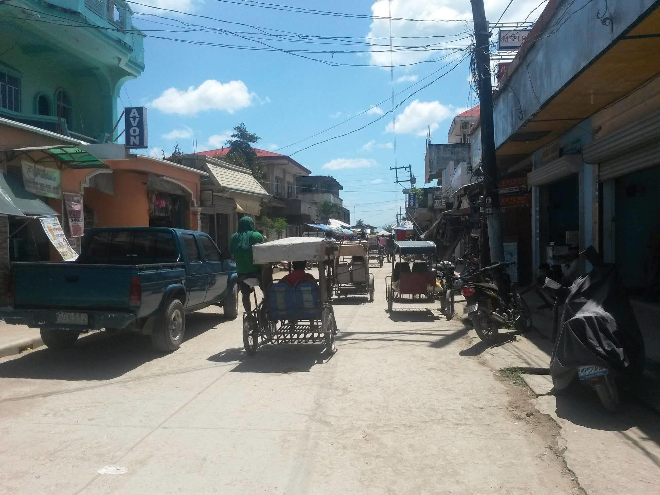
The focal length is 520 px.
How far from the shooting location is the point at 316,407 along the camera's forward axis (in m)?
5.16

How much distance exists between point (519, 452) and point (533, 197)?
11274 millimetres

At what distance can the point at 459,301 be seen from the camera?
1368 cm

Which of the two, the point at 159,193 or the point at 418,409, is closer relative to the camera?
the point at 418,409

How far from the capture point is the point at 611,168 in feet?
30.3

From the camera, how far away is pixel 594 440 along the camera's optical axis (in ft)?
14.1

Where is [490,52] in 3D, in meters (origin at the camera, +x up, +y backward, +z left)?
(3.91, -10.34, -3.21)

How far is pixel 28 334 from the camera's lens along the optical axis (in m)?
8.35

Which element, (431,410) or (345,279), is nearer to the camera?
(431,410)

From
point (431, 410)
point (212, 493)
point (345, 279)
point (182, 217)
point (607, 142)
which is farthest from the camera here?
point (182, 217)

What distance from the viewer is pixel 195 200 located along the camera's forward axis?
18688mm

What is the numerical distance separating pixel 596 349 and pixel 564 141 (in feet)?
26.6

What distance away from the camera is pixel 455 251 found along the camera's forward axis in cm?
2881

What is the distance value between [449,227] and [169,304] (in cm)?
1499

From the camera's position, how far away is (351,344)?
27.3 feet

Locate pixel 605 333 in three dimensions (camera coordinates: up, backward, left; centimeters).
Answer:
(-83, -496, -265)

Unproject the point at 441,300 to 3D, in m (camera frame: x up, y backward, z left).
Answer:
(-1.20, -11.80, -2.56)

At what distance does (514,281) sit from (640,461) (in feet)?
38.3

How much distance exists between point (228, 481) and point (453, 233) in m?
20.0

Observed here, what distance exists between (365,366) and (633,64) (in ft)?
18.4

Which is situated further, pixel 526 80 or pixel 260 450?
pixel 526 80

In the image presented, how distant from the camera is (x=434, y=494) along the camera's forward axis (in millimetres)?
3381

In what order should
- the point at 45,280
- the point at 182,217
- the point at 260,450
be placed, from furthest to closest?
the point at 182,217, the point at 45,280, the point at 260,450
